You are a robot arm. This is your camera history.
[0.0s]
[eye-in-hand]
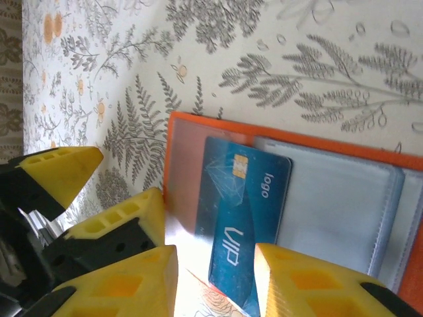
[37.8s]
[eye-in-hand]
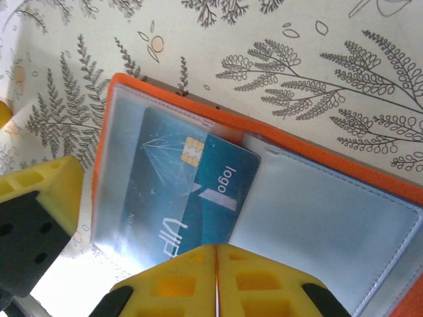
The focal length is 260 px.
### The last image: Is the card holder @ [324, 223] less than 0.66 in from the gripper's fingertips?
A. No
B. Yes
A. No

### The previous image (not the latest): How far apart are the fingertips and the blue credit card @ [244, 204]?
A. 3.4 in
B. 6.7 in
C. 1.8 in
C. 1.8 in

